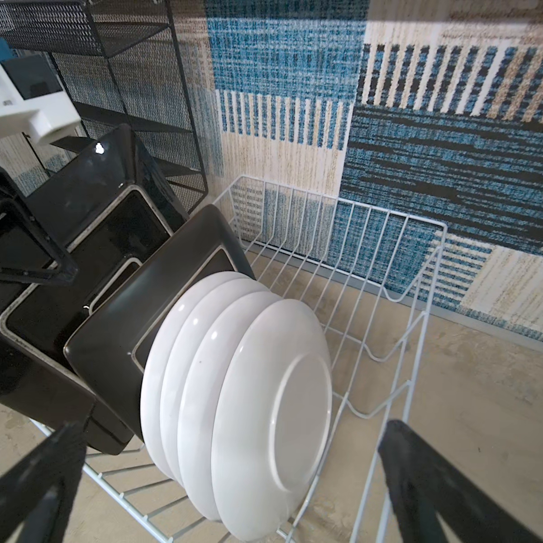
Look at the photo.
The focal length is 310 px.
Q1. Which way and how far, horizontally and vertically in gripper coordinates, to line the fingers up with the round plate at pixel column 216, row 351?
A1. It's 0.012 m left and 0.077 m down in the gripper's frame.

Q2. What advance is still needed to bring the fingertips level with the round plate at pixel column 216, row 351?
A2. 0.127 m forward.

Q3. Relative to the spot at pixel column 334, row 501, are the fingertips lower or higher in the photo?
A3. The fingertips are higher in the photo.

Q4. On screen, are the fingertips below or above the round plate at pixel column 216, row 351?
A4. The fingertips appear below the round plate at pixel column 216, row 351 in the shot.

